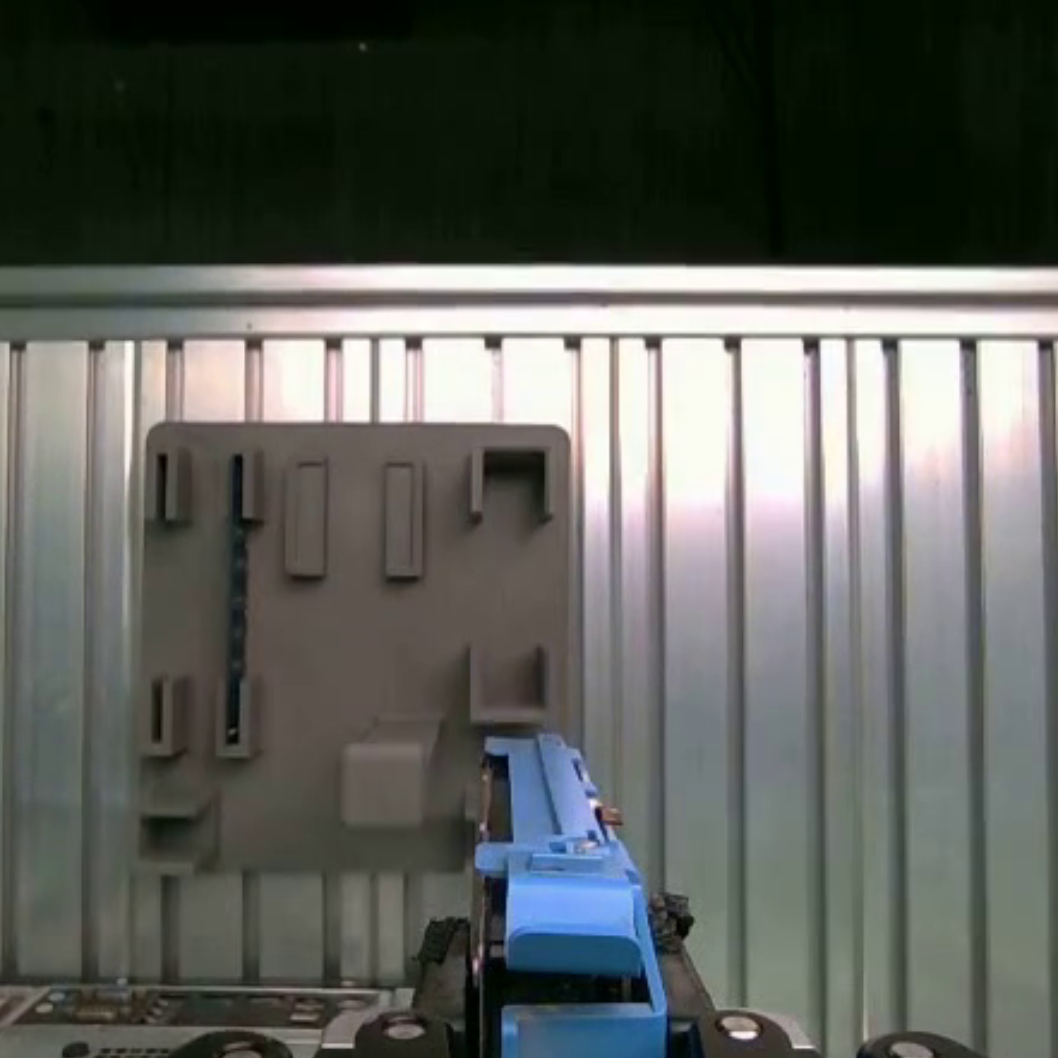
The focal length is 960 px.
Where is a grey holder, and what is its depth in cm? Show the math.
Location: (358, 581)
Opposite edges: (353, 425), (353, 869)
Apparent size = 869 - 425 = 444 px
Actual size: about 21.4 cm
Distance = focal length * actual size / apparent size = 960 * 21.4 / 444 = 46.3 cm
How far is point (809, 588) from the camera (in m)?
0.469
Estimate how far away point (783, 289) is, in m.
0.472
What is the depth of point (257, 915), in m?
0.461
